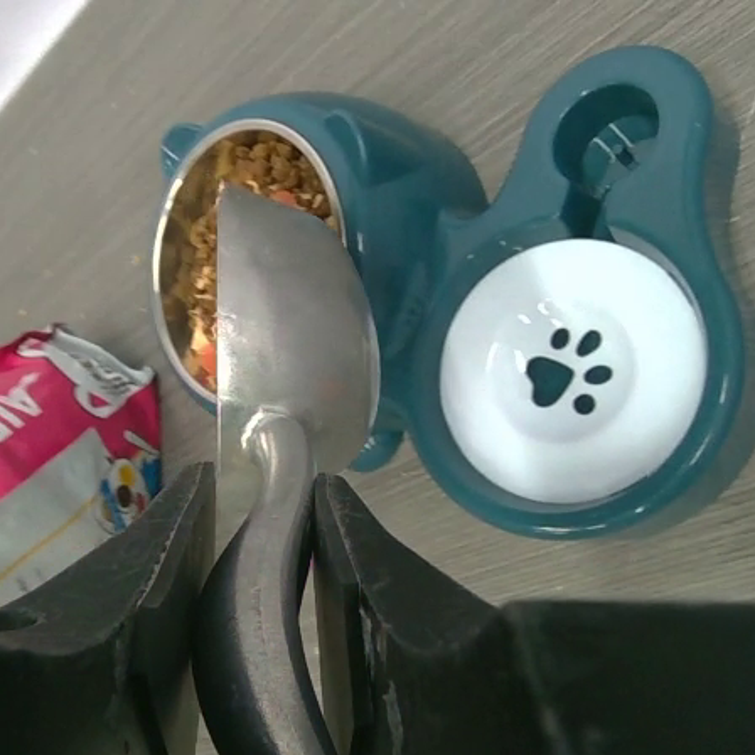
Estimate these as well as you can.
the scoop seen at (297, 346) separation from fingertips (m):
0.03
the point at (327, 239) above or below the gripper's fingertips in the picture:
above
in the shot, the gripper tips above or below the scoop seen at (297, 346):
below
